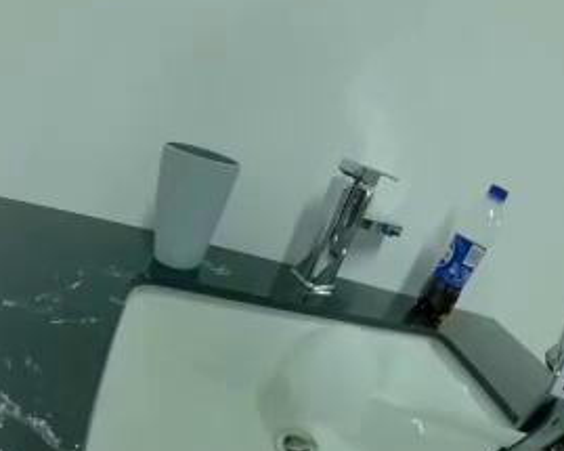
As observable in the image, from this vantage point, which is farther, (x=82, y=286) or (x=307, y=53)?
(x=307, y=53)

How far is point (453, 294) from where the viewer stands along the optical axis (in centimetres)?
49.9

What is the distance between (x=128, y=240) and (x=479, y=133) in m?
0.556

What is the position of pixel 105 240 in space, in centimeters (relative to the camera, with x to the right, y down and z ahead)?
(-21.7, 1.0, 37.9)

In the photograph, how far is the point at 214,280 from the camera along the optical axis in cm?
38.0

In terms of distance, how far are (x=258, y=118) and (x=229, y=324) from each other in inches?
10.23

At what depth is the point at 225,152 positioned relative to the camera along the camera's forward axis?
0.426 metres

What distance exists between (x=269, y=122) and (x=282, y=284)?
215mm

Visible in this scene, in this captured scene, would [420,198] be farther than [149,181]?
Yes

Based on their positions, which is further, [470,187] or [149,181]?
[470,187]

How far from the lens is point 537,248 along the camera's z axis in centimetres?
60.9

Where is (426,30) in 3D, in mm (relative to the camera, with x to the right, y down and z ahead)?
(192, -290, 415)

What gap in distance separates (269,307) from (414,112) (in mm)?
353

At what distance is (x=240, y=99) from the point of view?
1.340 feet

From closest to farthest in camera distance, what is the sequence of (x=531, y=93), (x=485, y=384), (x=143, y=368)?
(x=143, y=368), (x=485, y=384), (x=531, y=93)

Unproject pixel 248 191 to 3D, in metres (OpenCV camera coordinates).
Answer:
(-0.046, -0.047, 0.451)

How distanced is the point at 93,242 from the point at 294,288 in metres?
0.263

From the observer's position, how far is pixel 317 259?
0.454 m

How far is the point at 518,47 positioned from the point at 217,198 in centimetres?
54.4

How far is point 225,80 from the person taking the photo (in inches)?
15.63

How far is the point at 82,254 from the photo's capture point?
1.102ft

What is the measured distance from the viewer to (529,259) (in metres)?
0.615

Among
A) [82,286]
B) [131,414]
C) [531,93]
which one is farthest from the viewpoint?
[531,93]
